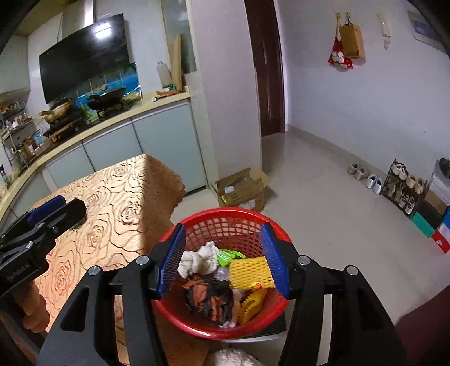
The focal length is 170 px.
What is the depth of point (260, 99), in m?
1.87
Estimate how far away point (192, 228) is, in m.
0.29
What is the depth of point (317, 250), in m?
0.85
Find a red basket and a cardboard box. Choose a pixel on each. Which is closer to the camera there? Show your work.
Red basket: at (233, 228), depth ≈ 30.5 cm
Cardboard box: at (241, 189), depth ≈ 101.4 cm
Comparison: 30.5 < 101.4
Closer to the camera: red basket
